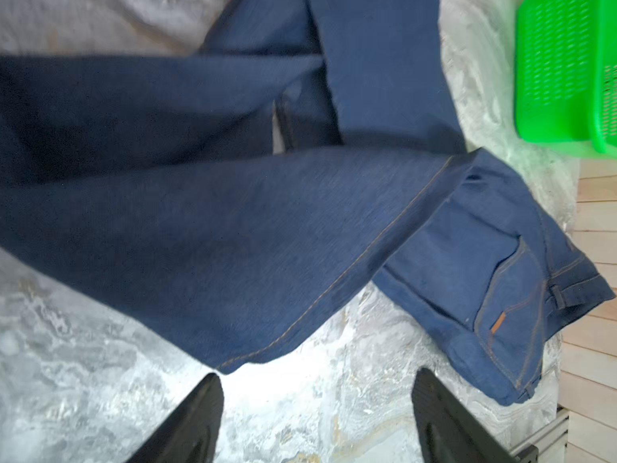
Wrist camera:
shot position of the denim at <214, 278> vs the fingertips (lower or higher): higher
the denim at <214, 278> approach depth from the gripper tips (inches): 2.3
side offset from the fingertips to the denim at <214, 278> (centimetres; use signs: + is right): -5.3
